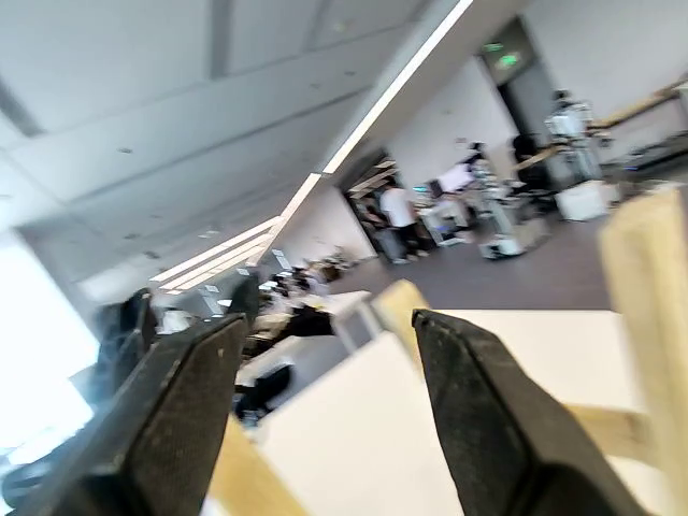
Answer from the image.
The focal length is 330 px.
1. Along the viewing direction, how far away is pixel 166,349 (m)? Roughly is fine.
Approximately 0.07 m
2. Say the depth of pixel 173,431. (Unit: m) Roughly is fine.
Approximately 0.06 m
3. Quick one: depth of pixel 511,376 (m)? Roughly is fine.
Approximately 0.06 m
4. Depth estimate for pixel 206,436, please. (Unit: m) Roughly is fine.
Approximately 0.07 m
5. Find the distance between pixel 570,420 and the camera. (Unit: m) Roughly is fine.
Approximately 0.06 m
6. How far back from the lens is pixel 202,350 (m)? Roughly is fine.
Approximately 0.07 m
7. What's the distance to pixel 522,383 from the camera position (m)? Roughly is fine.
Approximately 0.06 m
